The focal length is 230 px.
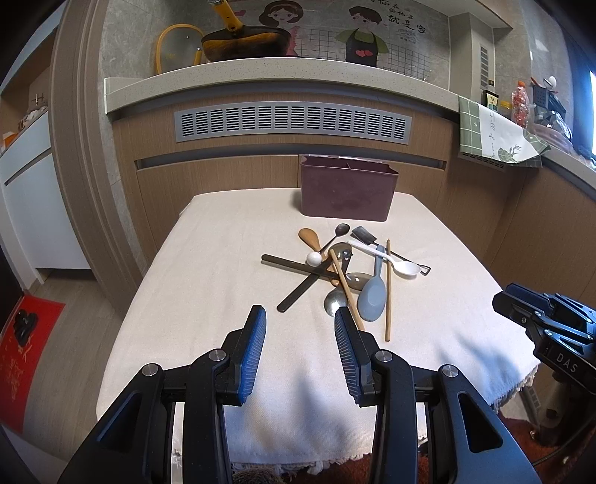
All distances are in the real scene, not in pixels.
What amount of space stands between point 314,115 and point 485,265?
94.4 centimetres

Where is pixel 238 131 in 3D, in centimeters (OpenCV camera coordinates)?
(-14.1, -27.9, 46.8)

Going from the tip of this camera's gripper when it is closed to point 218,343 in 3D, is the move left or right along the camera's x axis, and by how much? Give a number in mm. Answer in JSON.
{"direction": "left", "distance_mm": 86}

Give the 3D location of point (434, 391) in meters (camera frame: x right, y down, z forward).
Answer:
(0.049, 0.051, 0.061)

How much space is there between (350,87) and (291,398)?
1.934ft

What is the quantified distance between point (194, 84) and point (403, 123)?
513 millimetres

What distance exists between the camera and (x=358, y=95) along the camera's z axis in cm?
43.8

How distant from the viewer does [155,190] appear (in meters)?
0.52

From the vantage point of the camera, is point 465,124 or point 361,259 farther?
point 465,124

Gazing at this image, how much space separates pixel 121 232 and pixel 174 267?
364 mm

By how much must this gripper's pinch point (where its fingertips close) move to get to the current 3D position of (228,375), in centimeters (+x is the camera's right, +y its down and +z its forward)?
(-2.4, 0.9, -6.1)

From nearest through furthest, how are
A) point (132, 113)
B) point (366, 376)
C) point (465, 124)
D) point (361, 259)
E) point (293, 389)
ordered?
point (366, 376) < point (293, 389) < point (361, 259) < point (132, 113) < point (465, 124)

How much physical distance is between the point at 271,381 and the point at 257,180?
47.3 centimetres

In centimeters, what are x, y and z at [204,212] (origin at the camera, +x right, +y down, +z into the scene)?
(-20.4, -8.4, 45.9)

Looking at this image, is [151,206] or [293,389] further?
[151,206]

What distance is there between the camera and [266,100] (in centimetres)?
43.5

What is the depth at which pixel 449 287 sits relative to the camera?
294 mm

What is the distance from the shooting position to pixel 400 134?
0.50 m

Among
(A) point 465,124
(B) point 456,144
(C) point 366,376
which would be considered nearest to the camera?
(C) point 366,376

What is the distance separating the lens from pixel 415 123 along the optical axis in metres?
0.48

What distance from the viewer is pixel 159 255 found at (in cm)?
33.6

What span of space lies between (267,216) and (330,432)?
382 millimetres

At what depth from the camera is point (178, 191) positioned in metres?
0.54

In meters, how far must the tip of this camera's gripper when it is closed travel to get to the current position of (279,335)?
0.12

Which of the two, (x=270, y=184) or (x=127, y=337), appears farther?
(x=270, y=184)

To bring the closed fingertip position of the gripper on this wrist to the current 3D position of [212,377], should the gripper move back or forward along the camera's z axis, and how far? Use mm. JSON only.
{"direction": "back", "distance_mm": 66}

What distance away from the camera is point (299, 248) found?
364mm
